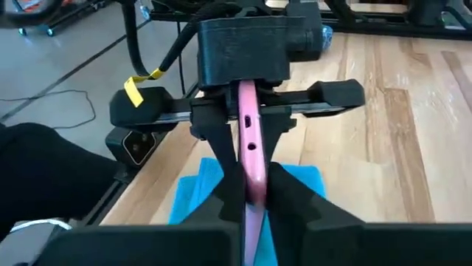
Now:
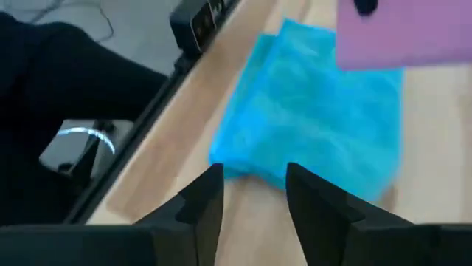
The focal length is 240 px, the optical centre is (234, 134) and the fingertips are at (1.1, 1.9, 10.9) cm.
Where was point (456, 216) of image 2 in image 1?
out of view
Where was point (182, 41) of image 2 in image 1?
[119, 156]
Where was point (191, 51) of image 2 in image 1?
[128, 165]
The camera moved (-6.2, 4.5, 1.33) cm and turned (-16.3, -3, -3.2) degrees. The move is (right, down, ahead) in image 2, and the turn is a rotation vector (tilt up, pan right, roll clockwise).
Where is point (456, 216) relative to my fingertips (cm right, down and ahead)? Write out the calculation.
In image 1: out of view, so can't triangulate
Depth ~ 18.7 cm
Right of the camera ~ 17.5 cm
Down from the camera ~ 6.5 cm
From the fingertips = (right, down, depth) - fingertips = (17.5, 6.5, 18.7) - (1.1, 1.9, 10.9) = (16.4, 4.6, 7.8) cm
Would the fingertips close on that exact spot? no
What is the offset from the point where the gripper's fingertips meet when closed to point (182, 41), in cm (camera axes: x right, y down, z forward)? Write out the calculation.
In image 1: (119, 156)
Lens distortion: small
With the camera's turn undone = (119, 156) rotated by (16.3, 3, 3.2) degrees = (133, 81)
Parallax in x = 133 - 182 = -49 px
Pixels from centre = 133 - 234 = -101 px
Depth = (focal length * move right - pixels from centre * move ahead) / parallax = (240 * (-6.2) - (-101) * 1.33) / (-49) = (-1488 - (-134.33)) / (-49) = -1353.67 / (-49) = 27.6 cm
Right of the camera = (x - centre x) * depth / focal length = (182 - 234) * 27.6 / 240 = -6.0 cm
Down from the camera = (y - centre y) * depth / focal length = (41 - 134) * 27.6 / 240 = -10.7 cm
From the fingertips = (right, down, depth) - fingertips = (-6.0, -10.7, 27.6) - (1.1, 1.9, 10.9) = (-7.1, -12.6, 16.7) cm
Would the fingertips close on that exact spot? no
